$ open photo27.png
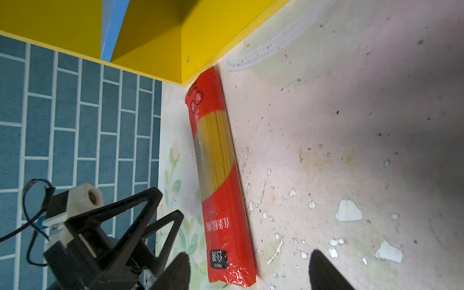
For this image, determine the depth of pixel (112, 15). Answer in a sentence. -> I'd say 23.8 centimetres.
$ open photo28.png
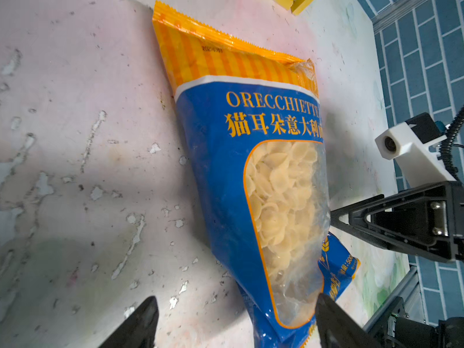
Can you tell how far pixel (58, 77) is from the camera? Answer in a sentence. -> I'd say 12.6 centimetres.
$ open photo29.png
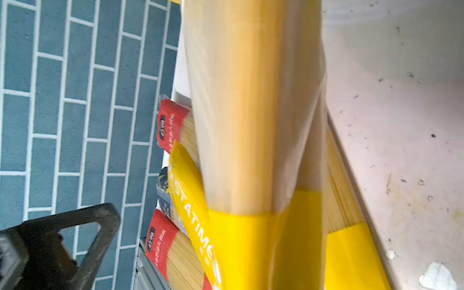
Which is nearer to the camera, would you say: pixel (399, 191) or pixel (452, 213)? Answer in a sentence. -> Pixel (452, 213) is the nearer one.
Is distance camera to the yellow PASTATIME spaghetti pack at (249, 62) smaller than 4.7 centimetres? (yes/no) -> No.
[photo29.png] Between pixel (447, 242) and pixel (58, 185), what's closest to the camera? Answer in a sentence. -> It looks like pixel (447, 242) is nearer.
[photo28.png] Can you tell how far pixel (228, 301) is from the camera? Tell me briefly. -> 16.6 centimetres from the camera.
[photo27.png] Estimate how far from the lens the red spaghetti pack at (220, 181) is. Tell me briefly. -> Looks like 24.8 centimetres.
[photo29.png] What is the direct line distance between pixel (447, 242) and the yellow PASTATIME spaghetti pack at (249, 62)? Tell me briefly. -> About 18.9 centimetres, straight-line.
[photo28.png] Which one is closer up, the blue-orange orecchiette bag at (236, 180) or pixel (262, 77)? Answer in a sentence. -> That's the blue-orange orecchiette bag at (236, 180).
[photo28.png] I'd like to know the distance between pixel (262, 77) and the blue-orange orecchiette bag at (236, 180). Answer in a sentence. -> The distance is about 8.5 centimetres.
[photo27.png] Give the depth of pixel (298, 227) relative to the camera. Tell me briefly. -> Looks like 18.4 centimetres.
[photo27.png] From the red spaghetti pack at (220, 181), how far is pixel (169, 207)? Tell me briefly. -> Best guess: 26.3 centimetres.
